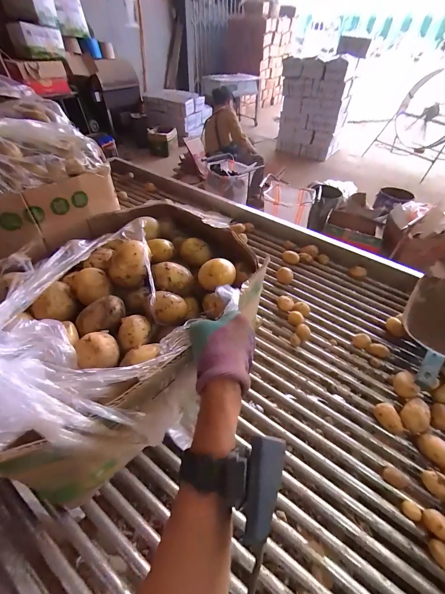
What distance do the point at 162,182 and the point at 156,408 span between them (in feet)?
3.405

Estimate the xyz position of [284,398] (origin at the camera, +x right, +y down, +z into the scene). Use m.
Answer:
(0.131, 0.213, 0.557)

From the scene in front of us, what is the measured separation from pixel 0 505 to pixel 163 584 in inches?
13.88

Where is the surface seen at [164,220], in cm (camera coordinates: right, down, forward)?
(-11.7, -15.4, 53.1)

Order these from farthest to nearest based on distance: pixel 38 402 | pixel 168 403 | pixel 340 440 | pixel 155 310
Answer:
1. pixel 340 440
2. pixel 155 310
3. pixel 168 403
4. pixel 38 402

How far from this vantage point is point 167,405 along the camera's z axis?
0.974 feet

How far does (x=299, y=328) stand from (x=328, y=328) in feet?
0.309

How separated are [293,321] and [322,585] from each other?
18.04 inches

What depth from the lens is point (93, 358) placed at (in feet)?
0.980

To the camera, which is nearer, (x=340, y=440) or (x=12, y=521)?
(x=12, y=521)

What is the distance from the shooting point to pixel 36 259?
0.436m

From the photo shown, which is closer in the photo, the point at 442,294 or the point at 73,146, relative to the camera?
the point at 73,146

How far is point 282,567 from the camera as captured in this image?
1.243ft

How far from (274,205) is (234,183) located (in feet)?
1.046

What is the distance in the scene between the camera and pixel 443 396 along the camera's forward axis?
53.6 cm

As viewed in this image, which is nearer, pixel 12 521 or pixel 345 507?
pixel 12 521

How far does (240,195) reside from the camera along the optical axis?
5.735ft

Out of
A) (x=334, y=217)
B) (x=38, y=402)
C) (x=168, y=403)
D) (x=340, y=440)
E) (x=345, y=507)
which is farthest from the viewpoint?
(x=334, y=217)

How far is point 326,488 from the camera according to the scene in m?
0.453

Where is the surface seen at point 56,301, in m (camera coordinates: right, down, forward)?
(-0.239, 0.006, 0.378)

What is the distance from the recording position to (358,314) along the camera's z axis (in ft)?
2.392

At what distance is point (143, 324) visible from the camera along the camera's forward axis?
1.162 ft

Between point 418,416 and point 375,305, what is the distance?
0.316 m
